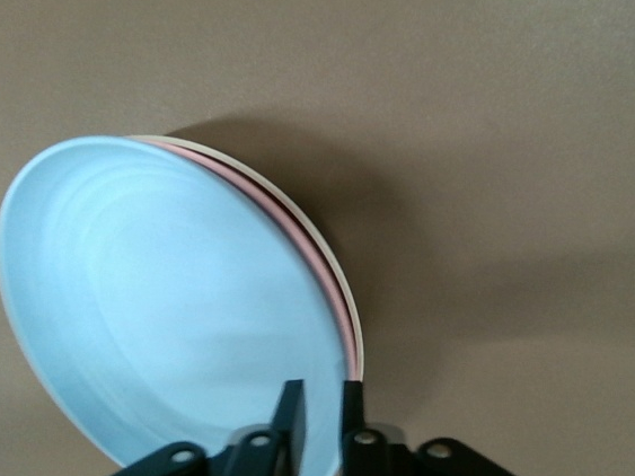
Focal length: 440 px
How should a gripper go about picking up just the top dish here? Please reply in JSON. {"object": "top dish", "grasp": "pinch the rim gently", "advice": "lift slowly and check that the dishes beneath don't come along with it"}
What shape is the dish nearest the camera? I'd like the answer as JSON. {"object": "nearest dish", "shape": "round"}
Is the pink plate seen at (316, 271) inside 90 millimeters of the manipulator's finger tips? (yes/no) yes
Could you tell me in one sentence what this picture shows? A stack of round, shallow dishes in light blue, pink and cream sits on a plain brownish surface, with the black fingers of a gripper at the bottom edge.
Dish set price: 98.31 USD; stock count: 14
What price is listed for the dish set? 98.31 USD
